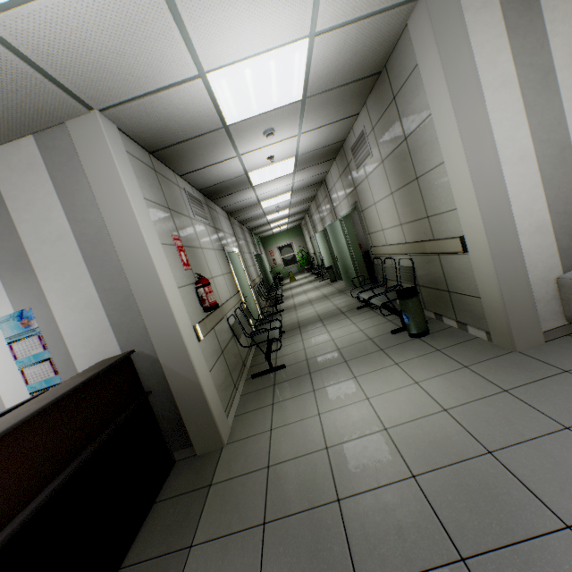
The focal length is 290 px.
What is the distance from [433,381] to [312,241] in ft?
45.6

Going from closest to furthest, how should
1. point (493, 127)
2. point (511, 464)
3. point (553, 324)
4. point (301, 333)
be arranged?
point (511, 464), point (493, 127), point (553, 324), point (301, 333)

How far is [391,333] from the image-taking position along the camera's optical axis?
4.21 meters

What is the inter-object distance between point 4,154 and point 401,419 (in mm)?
4147

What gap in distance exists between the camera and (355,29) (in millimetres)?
2570

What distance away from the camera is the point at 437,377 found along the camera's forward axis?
276cm

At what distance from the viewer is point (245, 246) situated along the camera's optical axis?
33.2 ft

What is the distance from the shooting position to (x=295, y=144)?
4.80 m

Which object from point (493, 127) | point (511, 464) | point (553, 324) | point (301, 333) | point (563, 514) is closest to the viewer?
point (563, 514)

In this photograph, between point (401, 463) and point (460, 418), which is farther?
point (460, 418)

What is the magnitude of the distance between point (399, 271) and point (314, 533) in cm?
382

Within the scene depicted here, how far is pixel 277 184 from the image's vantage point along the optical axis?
7027 millimetres

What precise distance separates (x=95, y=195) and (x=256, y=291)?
6.24 m

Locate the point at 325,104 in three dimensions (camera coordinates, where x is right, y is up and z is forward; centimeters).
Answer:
(52, 239, 377)

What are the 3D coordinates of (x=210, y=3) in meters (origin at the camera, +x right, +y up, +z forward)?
(-0.49, 1.85, 1.87)

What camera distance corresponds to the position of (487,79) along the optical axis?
8.26 feet

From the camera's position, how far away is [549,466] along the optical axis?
1.60 m

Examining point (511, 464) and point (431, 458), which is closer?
point (511, 464)

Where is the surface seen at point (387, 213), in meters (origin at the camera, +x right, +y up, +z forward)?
(1.66, 1.19, 4.69)

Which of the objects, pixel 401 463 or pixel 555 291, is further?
pixel 555 291

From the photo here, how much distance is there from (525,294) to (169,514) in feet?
11.8

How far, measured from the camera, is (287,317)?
766cm

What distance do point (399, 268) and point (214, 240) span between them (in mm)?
3377
